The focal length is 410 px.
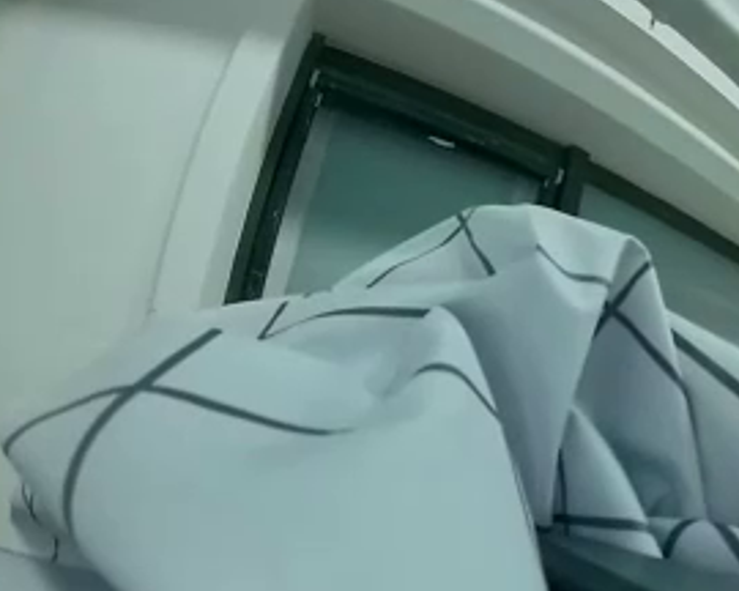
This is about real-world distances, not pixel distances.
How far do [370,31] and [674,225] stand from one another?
4.499ft

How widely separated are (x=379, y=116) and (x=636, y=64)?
0.802m

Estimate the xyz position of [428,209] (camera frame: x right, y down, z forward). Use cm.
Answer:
(17.2, -26.5, 125.0)

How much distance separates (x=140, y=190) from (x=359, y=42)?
691 millimetres

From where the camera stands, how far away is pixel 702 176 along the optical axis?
1051 millimetres

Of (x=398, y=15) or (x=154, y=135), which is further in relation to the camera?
(x=398, y=15)

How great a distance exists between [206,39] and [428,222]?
75.3 cm

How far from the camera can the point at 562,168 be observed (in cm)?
124.1

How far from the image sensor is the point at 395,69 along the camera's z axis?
1164mm

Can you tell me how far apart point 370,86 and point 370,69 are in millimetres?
60

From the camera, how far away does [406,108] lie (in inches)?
45.47

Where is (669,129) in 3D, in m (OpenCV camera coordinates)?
(0.902, -0.554, 1.023)

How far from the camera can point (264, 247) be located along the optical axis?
112.3cm

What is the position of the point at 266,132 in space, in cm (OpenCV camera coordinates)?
(-26.2, -39.5, 102.3)

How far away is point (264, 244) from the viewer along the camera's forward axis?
44.18 inches

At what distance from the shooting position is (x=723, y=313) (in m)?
1.471

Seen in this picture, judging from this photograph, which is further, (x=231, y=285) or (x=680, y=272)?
(x=680, y=272)

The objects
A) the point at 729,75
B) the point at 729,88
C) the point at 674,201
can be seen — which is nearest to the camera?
the point at 729,75

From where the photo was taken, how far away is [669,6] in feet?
2.323

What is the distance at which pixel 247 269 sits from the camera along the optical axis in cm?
110.0

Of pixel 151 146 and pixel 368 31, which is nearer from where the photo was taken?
pixel 151 146

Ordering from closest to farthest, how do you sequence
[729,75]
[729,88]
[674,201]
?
[729,75] → [729,88] → [674,201]

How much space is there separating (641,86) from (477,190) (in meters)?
0.633
